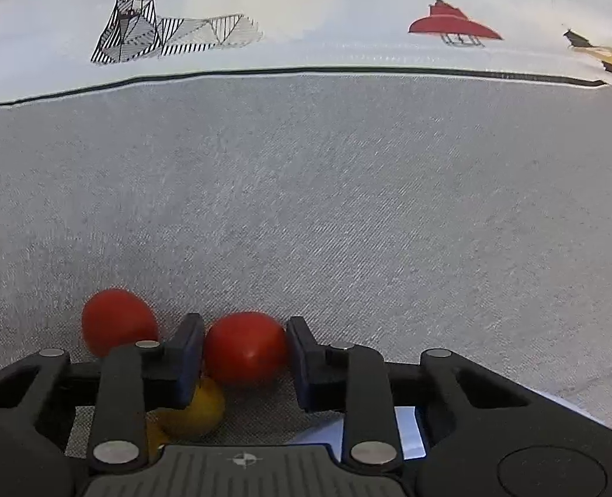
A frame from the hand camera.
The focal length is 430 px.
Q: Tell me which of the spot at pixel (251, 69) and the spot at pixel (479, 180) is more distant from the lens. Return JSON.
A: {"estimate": "spot at pixel (251, 69)"}
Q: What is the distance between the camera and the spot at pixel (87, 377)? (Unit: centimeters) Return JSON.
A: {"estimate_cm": 8.4}
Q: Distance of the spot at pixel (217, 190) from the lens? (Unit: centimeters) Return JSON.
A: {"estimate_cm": 21.5}
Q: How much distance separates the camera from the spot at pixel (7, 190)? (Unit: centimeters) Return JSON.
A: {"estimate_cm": 20.6}
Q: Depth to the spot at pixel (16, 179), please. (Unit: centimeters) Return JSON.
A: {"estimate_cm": 21.0}
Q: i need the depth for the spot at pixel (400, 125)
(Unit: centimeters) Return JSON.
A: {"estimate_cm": 24.4}
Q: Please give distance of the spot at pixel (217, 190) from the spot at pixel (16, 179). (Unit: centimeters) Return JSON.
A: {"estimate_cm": 12.2}
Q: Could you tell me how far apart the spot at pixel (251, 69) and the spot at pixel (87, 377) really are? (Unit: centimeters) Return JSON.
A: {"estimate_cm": 23.1}
